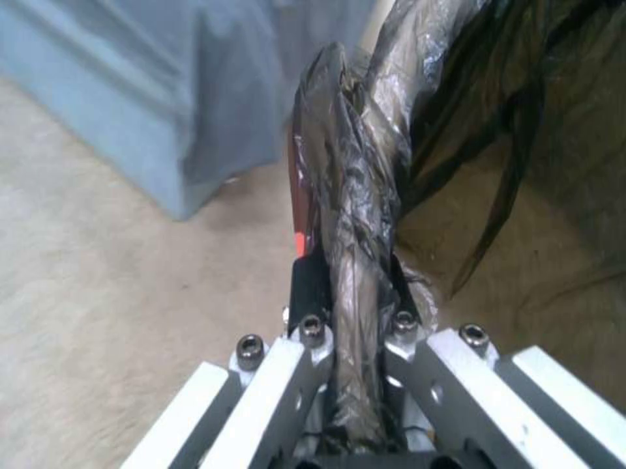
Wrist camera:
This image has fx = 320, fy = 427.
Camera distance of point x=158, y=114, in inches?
14.8 in.
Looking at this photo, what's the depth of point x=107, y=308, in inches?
16.0 in.
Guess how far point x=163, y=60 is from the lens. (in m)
0.299 m.
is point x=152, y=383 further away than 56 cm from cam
No.
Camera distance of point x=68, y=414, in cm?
34.1 cm.
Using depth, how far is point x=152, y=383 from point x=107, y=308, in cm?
9.8 cm.
